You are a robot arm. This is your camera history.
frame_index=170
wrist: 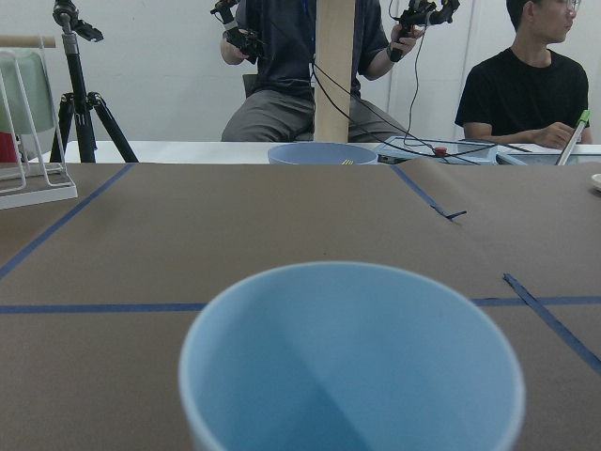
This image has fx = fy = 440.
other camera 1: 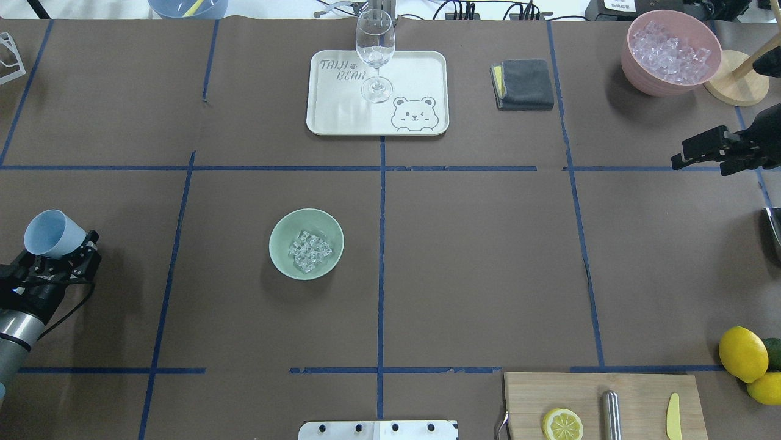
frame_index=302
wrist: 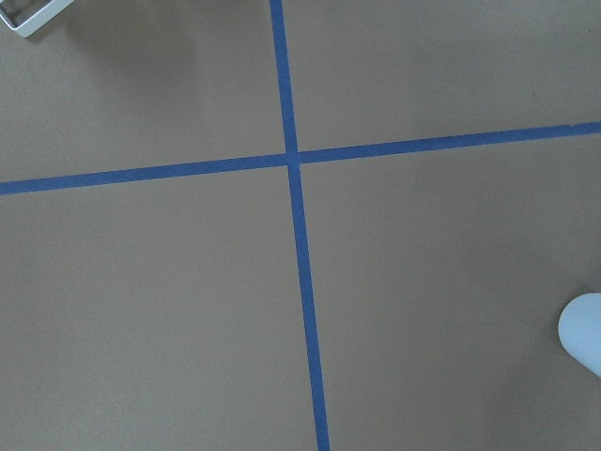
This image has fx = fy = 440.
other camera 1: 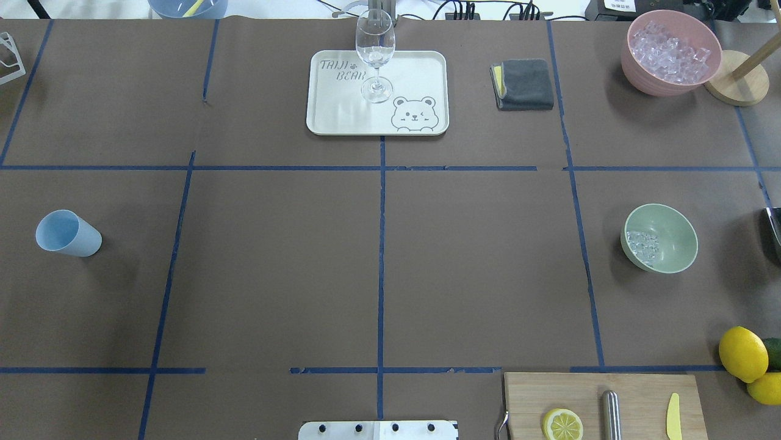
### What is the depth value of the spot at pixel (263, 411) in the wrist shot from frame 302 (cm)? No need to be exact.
36 cm

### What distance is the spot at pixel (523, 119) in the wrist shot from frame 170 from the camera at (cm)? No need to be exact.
158 cm

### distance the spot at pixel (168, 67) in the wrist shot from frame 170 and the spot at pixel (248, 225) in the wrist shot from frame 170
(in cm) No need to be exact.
212 cm

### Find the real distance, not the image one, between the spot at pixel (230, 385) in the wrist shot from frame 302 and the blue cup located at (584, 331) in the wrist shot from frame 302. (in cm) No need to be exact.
28 cm

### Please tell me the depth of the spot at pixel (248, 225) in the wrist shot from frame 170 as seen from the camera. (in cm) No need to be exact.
45 cm

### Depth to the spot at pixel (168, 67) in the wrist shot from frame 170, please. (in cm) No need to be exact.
229 cm

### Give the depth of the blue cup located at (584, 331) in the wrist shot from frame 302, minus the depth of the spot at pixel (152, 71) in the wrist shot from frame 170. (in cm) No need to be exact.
-196 cm

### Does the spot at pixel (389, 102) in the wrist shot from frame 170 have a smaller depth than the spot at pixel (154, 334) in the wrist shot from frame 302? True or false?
false

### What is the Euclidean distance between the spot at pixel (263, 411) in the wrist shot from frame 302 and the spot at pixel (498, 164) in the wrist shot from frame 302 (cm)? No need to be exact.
28 cm

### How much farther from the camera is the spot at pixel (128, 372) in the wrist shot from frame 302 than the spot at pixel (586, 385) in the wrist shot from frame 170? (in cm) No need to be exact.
12 cm

